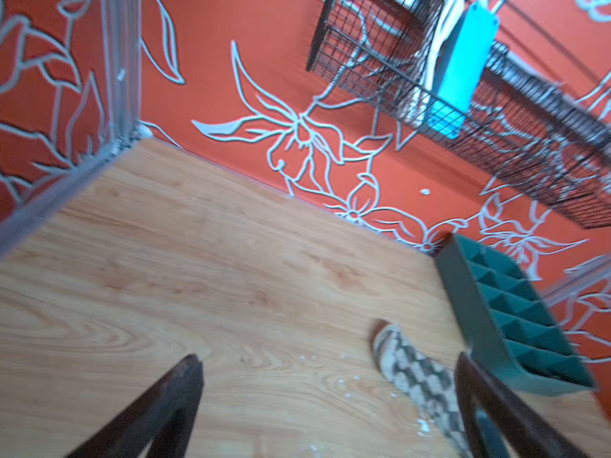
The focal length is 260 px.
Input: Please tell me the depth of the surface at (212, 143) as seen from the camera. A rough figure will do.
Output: 22 inches
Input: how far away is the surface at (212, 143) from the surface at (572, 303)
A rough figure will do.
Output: 42 inches
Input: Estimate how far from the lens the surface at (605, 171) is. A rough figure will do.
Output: 19 inches
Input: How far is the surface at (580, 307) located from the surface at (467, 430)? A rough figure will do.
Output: 38 inches
